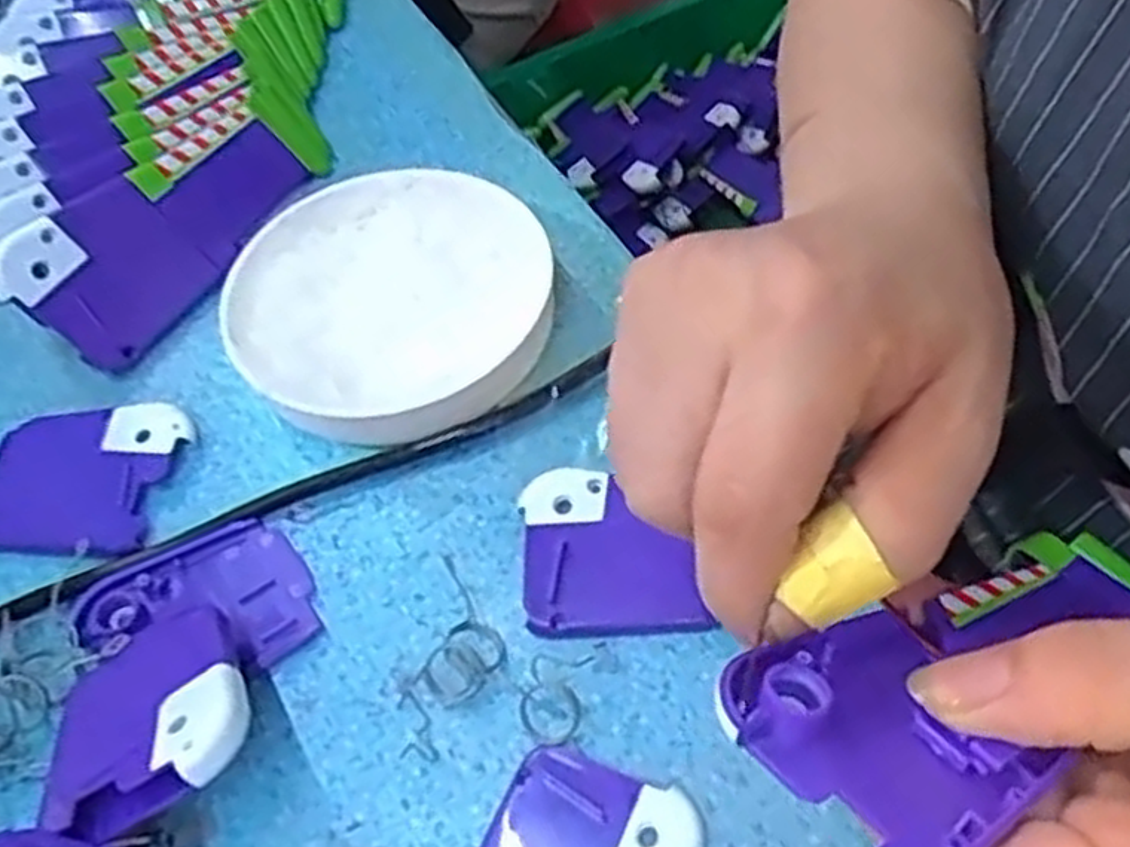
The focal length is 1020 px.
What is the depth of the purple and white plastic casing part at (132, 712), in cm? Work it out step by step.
Endpoints: (38, 822), (244, 674)
True span: about 6.6 cm
Span in pixels = sqrt((244 - 38)^2 + (822 - 674)^2) = 254 px
Depth = focal length * true span / span in pixels = 1020 * 6.6 / 254 = 26.5 cm
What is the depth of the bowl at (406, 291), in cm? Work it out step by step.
Endpoints: (219, 307), (554, 307)
True span: about 11.4 cm
Span in pixels = 554 - 219 = 335 px
Depth = focal length * true span / span in pixels = 1020 * 11.4 / 335 = 34.7 cm
